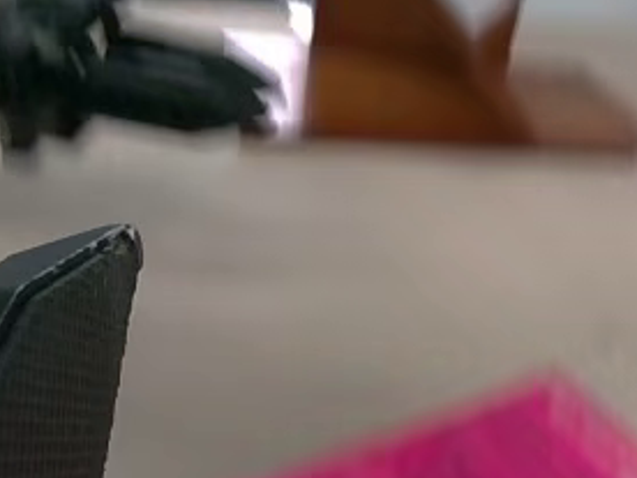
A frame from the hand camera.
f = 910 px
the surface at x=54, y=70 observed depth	14 in
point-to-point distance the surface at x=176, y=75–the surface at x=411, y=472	7 in
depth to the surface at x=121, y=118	14 in
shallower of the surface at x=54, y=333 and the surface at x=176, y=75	The surface at x=54, y=333
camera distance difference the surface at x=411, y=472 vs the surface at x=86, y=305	8 in
